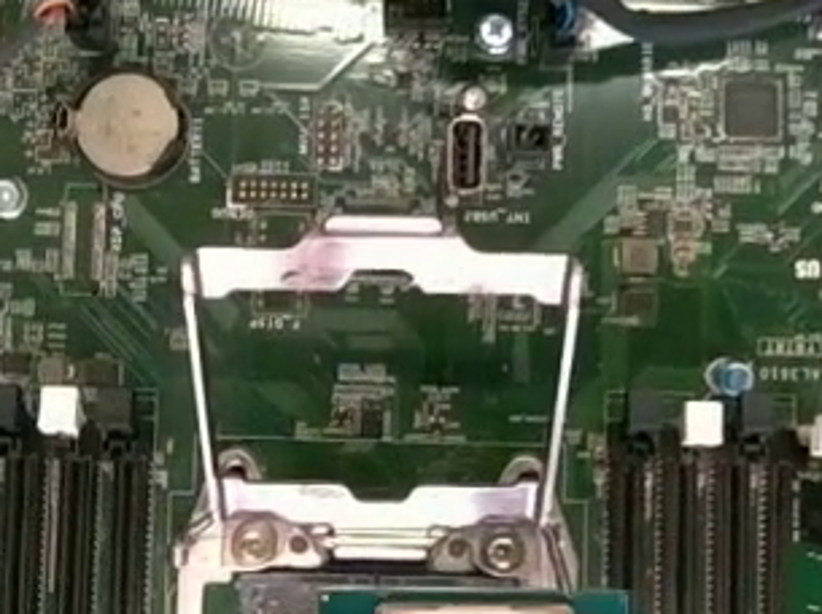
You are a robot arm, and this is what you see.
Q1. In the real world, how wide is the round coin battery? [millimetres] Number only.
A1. 21

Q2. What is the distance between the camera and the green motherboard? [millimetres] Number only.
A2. 212

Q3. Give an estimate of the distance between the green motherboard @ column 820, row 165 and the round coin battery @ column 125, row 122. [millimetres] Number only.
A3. 136

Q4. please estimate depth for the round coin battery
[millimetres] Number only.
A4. 204

